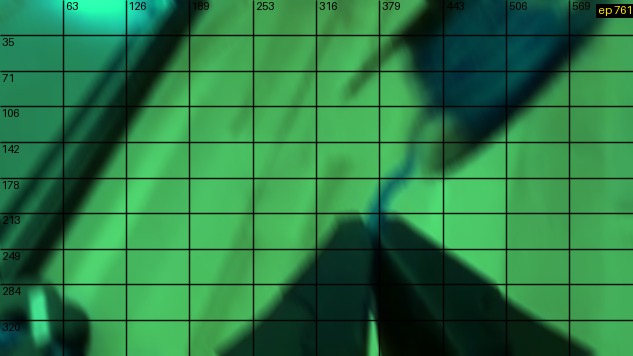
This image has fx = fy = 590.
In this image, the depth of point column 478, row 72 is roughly 14.8 centimeters.
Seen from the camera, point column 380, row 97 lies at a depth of 43.3 centimeters.
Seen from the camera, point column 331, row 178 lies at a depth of 40.1 centimeters.
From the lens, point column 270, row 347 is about 6.2 centimeters away.
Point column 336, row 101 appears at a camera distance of 44.4 centimeters.
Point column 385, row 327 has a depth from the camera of 9.5 centimeters.
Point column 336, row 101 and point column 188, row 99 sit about 13.3 centimeters from each other.
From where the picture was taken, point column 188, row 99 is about 49.5 centimeters away.
